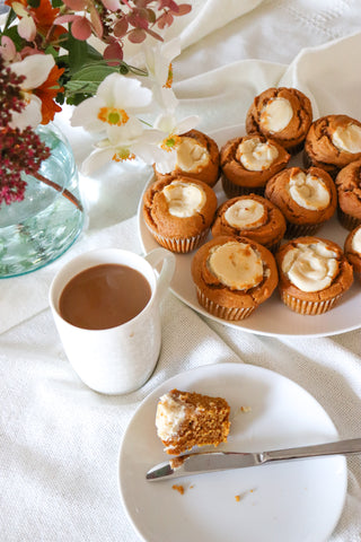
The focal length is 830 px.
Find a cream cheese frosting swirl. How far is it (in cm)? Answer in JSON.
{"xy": [310, 267], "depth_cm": 75.3}
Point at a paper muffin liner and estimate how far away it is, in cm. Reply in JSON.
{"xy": [181, 242], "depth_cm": 79.8}
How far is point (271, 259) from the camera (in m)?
0.756
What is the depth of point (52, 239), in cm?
80.7
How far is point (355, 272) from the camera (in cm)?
77.0
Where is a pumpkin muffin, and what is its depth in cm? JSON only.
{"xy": [232, 277], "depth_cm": 73.8}
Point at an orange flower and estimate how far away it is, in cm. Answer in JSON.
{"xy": [50, 94], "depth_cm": 60.3}
